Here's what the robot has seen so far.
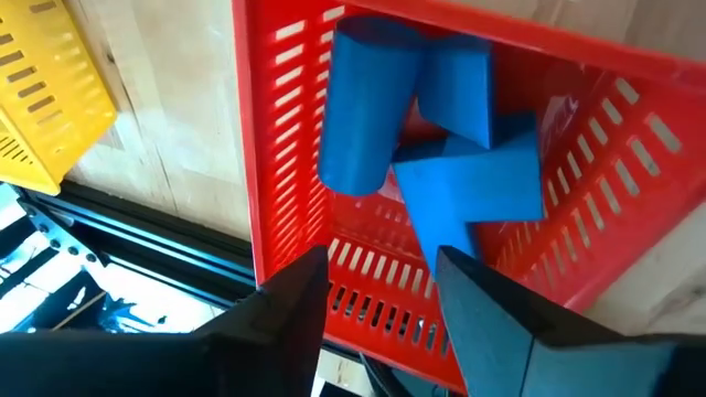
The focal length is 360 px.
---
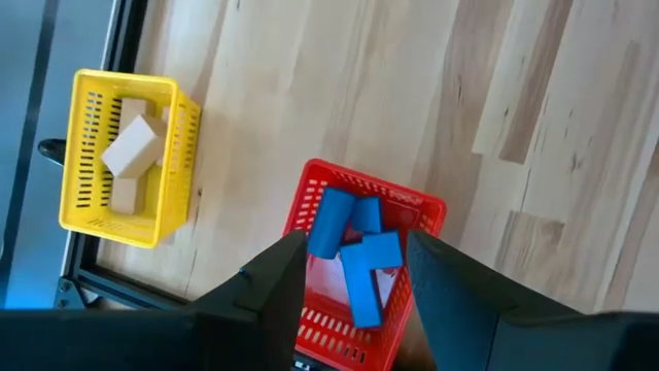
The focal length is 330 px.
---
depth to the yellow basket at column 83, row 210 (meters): 0.337
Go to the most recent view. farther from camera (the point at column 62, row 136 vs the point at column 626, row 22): point at column 62, row 136
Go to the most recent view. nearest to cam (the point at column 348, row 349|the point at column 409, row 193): point at column 409, row 193
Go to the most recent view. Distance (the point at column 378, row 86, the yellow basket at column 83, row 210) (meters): 0.321
